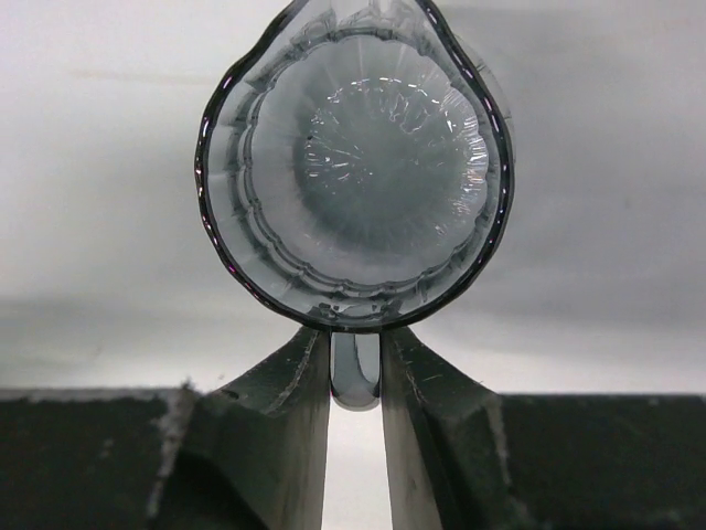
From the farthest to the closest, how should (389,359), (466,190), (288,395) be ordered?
(466,190) > (389,359) > (288,395)

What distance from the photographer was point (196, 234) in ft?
0.689

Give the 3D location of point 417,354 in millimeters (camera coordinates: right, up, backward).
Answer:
(14, -20, -99)

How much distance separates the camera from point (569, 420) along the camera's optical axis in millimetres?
32

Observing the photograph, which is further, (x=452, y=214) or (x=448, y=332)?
(x=448, y=332)

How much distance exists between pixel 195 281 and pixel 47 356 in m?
0.110

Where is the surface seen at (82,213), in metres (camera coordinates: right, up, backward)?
(-0.138, 0.027, -0.214)

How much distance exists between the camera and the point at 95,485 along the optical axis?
0.098 ft

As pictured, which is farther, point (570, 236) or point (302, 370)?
point (570, 236)

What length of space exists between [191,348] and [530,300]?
0.575 ft

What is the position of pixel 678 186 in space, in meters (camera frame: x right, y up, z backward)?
(0.134, 0.034, -0.178)

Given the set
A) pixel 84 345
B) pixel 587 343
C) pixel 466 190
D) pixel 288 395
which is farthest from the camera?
pixel 84 345

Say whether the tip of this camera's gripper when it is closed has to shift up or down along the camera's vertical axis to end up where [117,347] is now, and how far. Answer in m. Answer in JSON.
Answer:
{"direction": "down", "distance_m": 0.027}

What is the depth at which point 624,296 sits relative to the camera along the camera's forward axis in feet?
0.642

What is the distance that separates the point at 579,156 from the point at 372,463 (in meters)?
0.189

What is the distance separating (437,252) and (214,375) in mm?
163

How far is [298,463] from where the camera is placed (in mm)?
65

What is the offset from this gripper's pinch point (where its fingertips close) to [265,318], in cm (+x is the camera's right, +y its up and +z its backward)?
(-4.6, -0.9, -7.1)

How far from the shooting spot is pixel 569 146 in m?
0.178

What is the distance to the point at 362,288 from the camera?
0.420ft

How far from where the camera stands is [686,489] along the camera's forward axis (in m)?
0.030

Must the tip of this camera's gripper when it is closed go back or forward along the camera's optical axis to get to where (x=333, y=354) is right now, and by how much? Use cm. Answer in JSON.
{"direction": "back", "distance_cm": 2.2}

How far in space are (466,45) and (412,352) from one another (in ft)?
0.431

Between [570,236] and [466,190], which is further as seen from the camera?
[570,236]

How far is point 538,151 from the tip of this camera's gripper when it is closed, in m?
0.106

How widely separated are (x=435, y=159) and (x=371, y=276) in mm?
39

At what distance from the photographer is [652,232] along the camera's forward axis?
185 millimetres
